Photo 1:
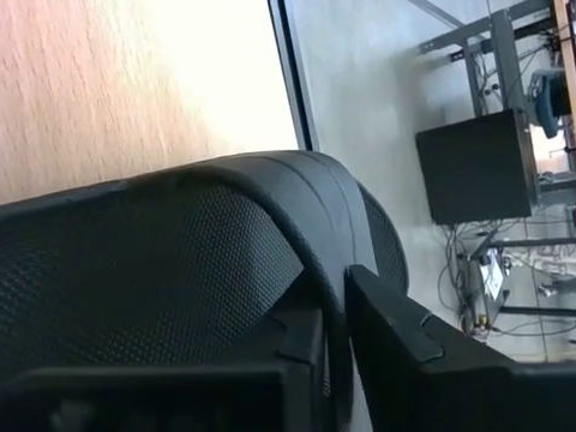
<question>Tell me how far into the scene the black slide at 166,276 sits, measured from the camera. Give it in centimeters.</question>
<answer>11.4 centimeters</answer>
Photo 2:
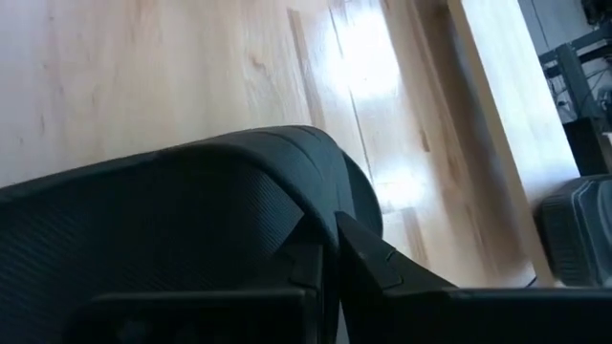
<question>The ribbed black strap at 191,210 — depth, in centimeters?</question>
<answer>12.6 centimeters</answer>
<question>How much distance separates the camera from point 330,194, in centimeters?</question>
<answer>11.2 centimeters</answer>
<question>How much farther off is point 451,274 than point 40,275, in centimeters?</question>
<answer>15.1 centimeters</answer>
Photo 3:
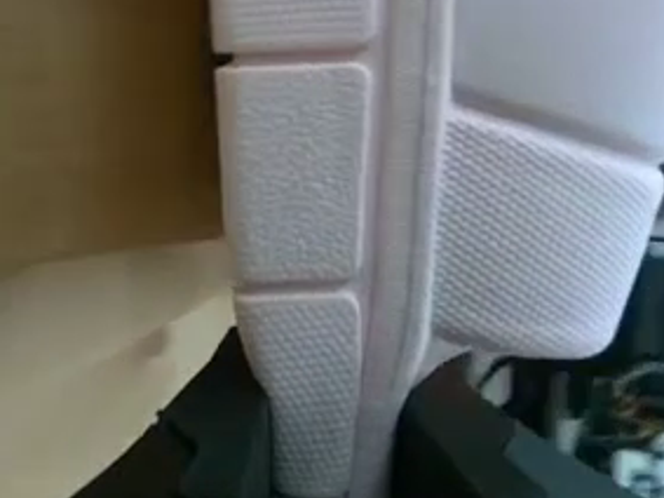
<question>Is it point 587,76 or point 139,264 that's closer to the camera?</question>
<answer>point 587,76</answer>
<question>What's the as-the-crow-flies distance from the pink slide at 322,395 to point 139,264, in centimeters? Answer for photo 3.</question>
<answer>16.2 centimeters</answer>
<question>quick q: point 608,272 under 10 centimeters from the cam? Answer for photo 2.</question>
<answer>no</answer>
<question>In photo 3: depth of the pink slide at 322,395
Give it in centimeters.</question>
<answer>8.8 centimeters</answer>
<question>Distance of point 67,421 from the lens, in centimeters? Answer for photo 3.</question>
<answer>21.3 centimeters</answer>
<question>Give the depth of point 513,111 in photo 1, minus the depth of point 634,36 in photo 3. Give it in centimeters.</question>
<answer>191.2 centimeters</answer>
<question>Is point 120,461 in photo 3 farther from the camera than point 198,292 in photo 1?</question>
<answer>no</answer>
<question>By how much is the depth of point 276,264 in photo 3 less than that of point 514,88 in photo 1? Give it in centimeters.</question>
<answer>217.3 centimeters</answer>
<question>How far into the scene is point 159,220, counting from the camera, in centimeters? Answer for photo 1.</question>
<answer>11.5 centimeters</answer>
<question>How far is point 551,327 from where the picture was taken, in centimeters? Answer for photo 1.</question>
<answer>324.1 centimeters</answer>
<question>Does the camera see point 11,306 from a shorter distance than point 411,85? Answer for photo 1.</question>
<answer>yes</answer>
